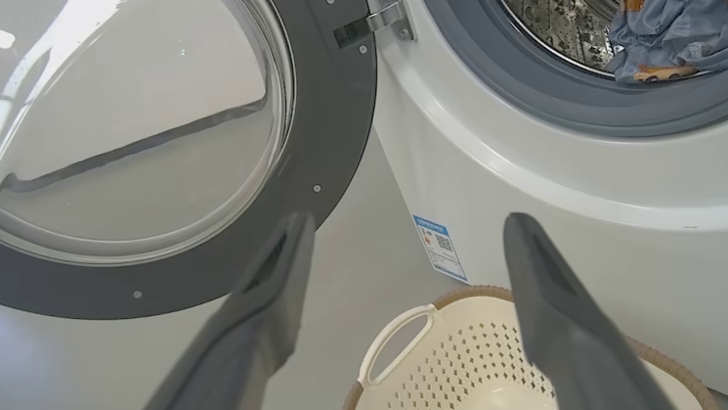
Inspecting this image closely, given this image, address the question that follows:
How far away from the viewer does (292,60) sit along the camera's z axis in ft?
1.310

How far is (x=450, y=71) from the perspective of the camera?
43.2cm

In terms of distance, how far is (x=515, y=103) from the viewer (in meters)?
0.399

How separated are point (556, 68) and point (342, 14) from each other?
19.7 cm

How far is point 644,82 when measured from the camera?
36.3 cm

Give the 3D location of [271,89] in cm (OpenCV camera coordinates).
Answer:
(-7.8, -9.8, 40.3)

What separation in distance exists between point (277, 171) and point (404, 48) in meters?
0.172

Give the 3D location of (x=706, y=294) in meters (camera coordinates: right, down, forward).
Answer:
(0.268, 0.070, 0.360)

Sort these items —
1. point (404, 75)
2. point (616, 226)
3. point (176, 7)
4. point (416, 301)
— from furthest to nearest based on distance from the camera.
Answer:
1. point (416, 301)
2. point (404, 75)
3. point (616, 226)
4. point (176, 7)

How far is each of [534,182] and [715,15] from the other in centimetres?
19.8

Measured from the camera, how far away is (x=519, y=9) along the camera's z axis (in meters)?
0.424

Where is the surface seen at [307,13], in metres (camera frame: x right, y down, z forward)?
(-0.047, -0.161, 0.389)

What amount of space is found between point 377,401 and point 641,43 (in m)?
0.395

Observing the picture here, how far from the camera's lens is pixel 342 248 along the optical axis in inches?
33.89

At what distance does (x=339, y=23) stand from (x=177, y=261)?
26.1cm

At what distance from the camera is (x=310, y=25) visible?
395mm

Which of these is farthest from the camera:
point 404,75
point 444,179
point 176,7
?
point 444,179

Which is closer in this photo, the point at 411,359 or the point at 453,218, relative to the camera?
the point at 411,359

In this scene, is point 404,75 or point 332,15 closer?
point 332,15

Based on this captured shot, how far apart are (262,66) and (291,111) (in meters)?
0.049

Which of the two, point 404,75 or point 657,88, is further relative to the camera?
point 404,75

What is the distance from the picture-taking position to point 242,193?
1.453ft

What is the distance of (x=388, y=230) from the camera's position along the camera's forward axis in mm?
858
